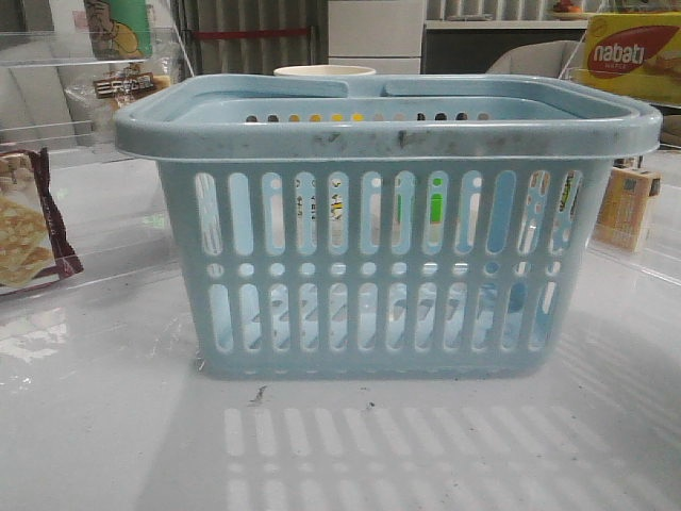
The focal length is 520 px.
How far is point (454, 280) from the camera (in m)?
0.328
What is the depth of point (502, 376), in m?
0.373
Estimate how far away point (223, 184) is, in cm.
29.9
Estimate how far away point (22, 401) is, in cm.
35.0
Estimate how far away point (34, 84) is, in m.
1.537
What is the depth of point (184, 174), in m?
0.298
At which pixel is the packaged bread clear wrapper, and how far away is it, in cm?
(94, 91), 54.6 cm
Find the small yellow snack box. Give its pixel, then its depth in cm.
(621, 213), 53.9 cm
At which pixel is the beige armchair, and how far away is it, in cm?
(558, 59), 162.9 cm
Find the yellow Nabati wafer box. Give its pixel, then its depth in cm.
(638, 54), 58.3 cm
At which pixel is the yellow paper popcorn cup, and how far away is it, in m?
(299, 71), 0.668 m
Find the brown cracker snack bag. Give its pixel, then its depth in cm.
(35, 251), 47.3 cm
